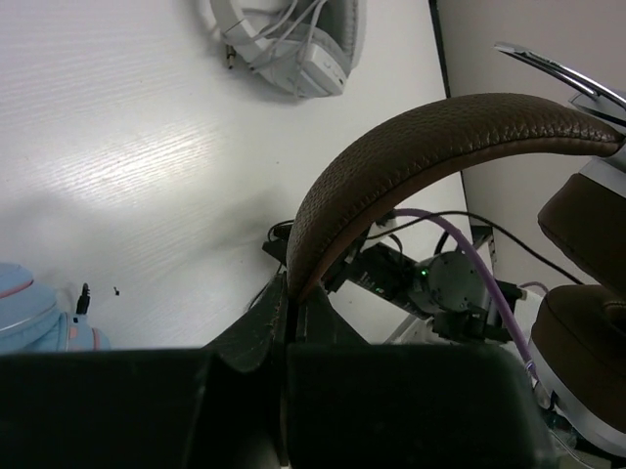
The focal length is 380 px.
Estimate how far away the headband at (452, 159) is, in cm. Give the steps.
Physical size ≈ 8.5 cm
Edge pixels: (290, 237), (565, 106)
Apparent size = √((565 − 290)² + (237 − 106)²) = 305 px
Depth = focal length × physical size ÷ apparent size = 380 × 8.5 ÷ 305 = 10.6 cm
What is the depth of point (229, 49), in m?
0.423
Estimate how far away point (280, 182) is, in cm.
49.5
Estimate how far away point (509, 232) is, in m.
0.926
